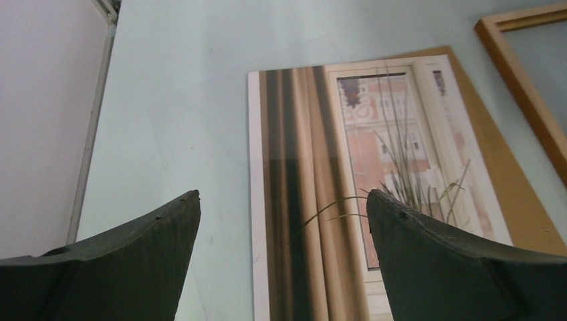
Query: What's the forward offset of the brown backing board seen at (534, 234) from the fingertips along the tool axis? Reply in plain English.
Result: Moving straight along its axis, the tool tip reaches the level of the brown backing board seen at (534, 234) after 6.6 cm.
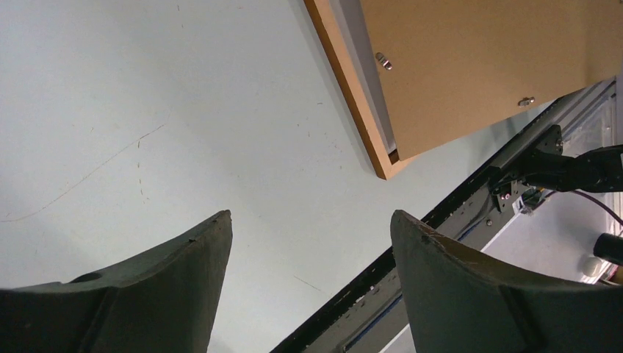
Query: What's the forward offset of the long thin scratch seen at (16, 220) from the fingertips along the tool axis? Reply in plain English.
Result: Moving straight along its axis, the tool tip reaches the level of the long thin scratch seen at (16, 220) after 6.2 cm.
